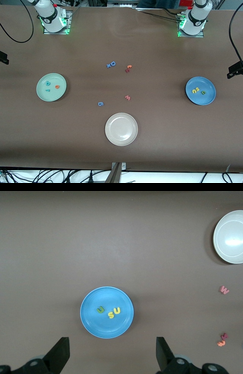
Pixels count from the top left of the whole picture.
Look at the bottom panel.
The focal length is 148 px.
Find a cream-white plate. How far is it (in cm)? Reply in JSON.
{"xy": [220, 248], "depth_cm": 57.2}
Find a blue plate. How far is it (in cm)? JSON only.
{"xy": [107, 329], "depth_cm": 57.3}
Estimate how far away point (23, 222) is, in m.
0.516
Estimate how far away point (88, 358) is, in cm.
58.4
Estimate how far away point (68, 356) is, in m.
0.151
